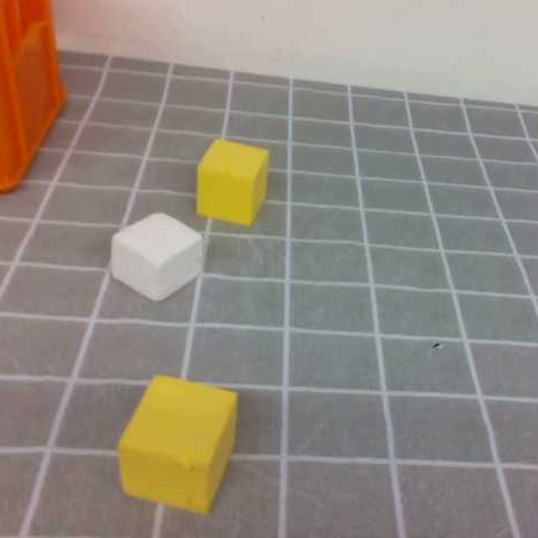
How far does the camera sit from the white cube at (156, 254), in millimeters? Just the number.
359

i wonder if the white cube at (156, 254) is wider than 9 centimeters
nope

